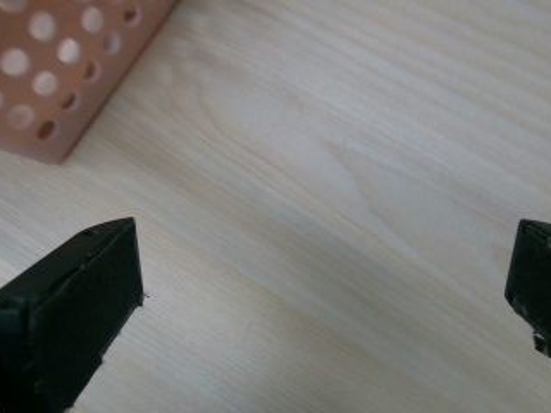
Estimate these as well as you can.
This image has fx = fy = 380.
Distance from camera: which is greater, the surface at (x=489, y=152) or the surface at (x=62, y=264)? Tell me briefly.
The surface at (x=489, y=152) is the farther one.

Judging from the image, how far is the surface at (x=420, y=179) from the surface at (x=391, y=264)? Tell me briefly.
Roughly 0.040 m in a straight line.

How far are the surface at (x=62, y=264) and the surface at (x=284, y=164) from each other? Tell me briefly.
I'd say 0.113 m.

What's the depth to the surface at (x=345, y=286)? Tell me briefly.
The camera is 0.160 m from the surface at (x=345, y=286).

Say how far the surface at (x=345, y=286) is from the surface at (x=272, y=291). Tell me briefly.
roughly 0.031 m

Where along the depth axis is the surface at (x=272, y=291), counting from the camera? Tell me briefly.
Looks like 0.162 m.

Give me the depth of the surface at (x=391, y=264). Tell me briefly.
It's about 0.160 m away.

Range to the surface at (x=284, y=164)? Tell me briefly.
Depth: 0.169 m.

